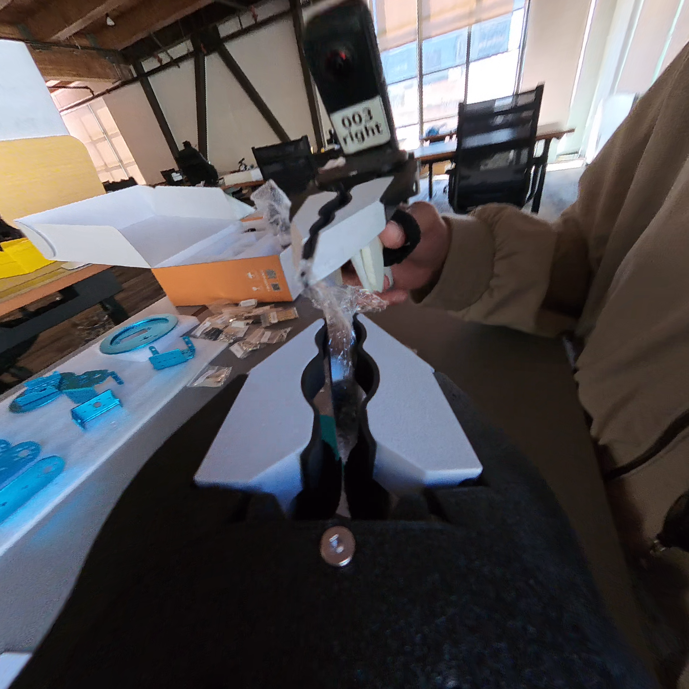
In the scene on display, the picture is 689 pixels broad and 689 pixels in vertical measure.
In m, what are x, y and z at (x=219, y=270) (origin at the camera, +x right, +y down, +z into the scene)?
(-0.225, -0.133, 0.522)

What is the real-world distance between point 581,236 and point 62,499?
0.57 meters

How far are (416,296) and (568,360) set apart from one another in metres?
0.17

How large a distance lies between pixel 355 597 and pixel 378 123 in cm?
26.6

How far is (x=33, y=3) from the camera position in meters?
4.25

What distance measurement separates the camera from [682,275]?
17.5 centimetres

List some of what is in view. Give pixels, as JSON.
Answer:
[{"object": "clear plastic bag", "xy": [341, 357]}]

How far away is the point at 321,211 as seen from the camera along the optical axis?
183 mm

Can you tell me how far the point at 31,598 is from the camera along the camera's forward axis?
211 millimetres

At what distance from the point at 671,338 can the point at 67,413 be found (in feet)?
1.97

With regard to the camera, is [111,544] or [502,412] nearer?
[111,544]

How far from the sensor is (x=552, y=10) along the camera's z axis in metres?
3.96

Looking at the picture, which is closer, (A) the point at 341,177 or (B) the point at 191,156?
(A) the point at 341,177

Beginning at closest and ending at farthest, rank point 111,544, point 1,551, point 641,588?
point 111,544 → point 641,588 → point 1,551

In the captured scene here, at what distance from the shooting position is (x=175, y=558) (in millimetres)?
48

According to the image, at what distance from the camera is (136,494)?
2.40 inches

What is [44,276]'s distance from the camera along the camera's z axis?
1.03m

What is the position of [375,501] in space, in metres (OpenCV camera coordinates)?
(0.023, 0.117, 0.215)
